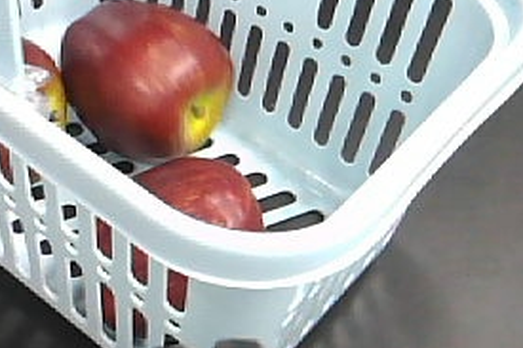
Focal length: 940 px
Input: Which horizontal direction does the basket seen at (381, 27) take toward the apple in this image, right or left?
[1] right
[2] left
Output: 2
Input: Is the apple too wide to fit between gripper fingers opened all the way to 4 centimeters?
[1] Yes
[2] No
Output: 1
